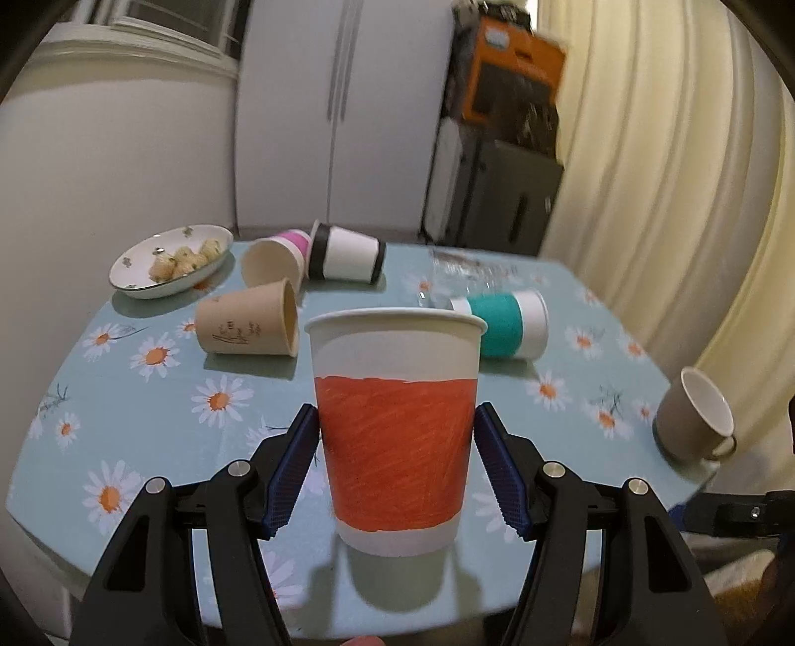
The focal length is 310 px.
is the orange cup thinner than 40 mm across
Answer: No
